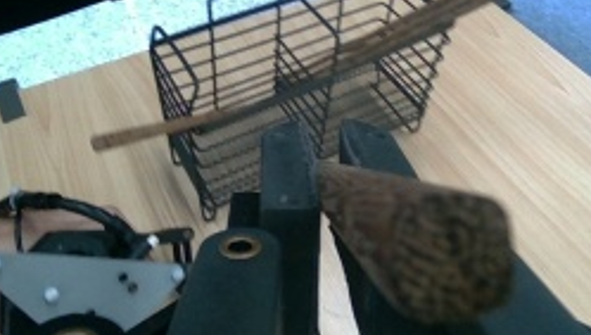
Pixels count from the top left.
**Question:** Work out how far the point at (134,89) is from the point at (267,89). (in millimetres) No need to be exact. Digits only.
**Answer:** 130

**Question:** Would you say the point at (157,10) is behind the point at (530,58), depth-wise, from the camera's view?
**Answer:** Yep

**Question:** How far is the point at (134,89) from me, looking through this camera? (in millimetres) No need to be exact. Digits only.
**Answer:** 493

**Question:** Work out how far the point at (497,58) is from the camera's viewpoint. (in millimetres) No need to be exact. Digits only.
**Answer:** 538

**Question:** Say which is more distant from the camera: the point at (150,238) or the point at (267,89).
**Answer:** point at (267,89)

**Question:** How far does the point at (150,238) sit from the point at (157,10)? (in millimetres) No need to be exact. Digits only.
**Answer:** 1413

